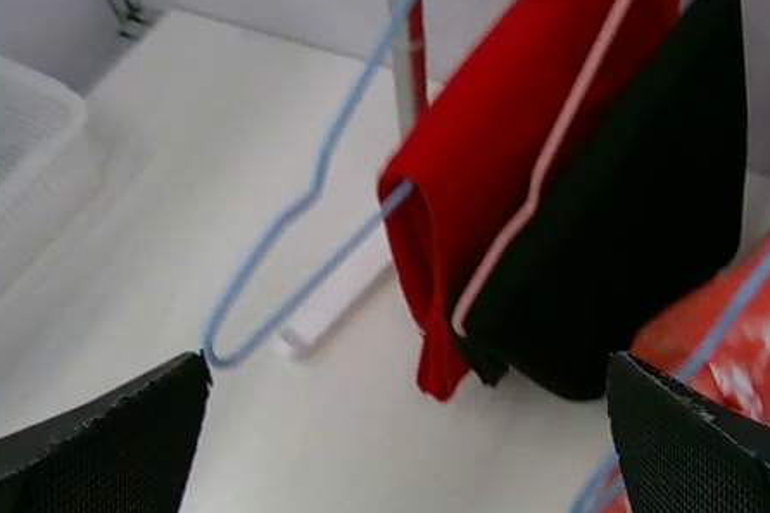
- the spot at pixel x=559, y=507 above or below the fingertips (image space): below
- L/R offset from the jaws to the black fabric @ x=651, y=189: 139 millimetres to the right
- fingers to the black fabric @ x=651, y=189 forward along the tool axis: 208 millimetres
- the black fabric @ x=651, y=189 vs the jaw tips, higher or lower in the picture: higher
